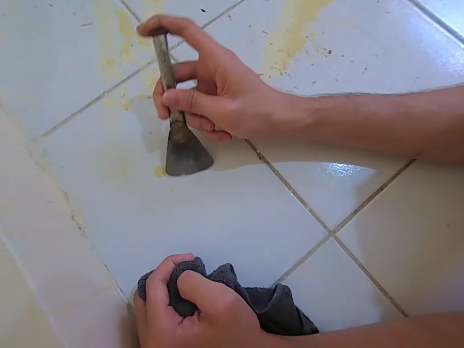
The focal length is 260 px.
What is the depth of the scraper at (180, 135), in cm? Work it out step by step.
Opposite edges: (153, 36), (203, 170)
Real size ≈ 14.5 cm
Size in pixels = sqrt((203 - 153)^2 + (170 - 36)^2) = 143 px
Depth = focal length * real size / size in pixels = 260 * 14.5 / 143 = 26.4 cm
